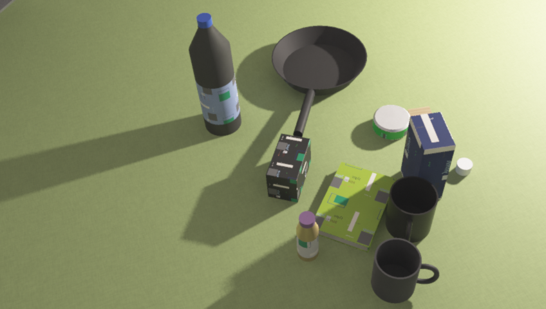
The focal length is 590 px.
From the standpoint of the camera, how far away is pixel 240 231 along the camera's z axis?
122.4 cm

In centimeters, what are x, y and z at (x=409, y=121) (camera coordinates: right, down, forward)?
(27.1, -6.4, 117.0)

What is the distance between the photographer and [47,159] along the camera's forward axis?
4.536ft

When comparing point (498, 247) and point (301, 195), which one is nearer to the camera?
point (498, 247)

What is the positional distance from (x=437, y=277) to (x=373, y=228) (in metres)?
0.165

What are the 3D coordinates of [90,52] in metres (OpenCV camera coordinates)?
(-0.500, -0.280, 1.619)

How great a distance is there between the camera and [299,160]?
123.3cm

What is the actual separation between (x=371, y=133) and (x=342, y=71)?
0.215 m

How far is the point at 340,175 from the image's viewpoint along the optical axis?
4.182ft

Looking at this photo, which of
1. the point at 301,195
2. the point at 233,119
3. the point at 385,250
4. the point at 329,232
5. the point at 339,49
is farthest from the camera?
the point at 339,49

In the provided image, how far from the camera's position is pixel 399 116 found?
1.352 m

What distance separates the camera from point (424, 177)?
117.7cm

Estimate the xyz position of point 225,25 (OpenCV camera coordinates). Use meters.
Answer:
(-0.135, -0.362, 1.658)

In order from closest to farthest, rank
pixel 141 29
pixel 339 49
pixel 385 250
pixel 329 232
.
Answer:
pixel 385 250 → pixel 329 232 → pixel 339 49 → pixel 141 29

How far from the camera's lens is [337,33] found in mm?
1554

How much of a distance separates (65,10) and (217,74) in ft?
2.466

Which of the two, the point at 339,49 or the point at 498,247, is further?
the point at 339,49

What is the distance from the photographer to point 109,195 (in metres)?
1.304

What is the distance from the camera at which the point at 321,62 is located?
5.019ft

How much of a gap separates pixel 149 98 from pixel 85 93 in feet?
0.564

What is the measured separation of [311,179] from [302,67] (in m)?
0.356

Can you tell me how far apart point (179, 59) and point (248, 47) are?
18.9 centimetres
